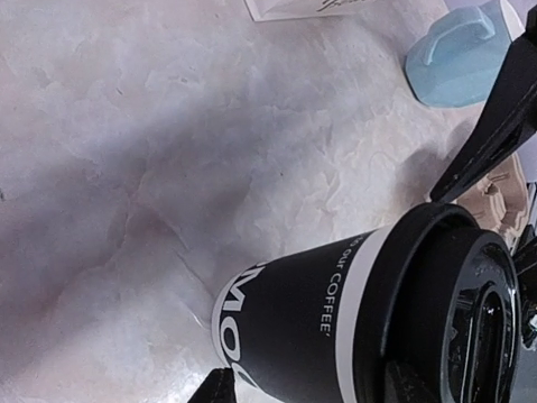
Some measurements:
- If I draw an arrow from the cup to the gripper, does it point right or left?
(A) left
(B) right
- A
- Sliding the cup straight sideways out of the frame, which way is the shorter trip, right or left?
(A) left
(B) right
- B
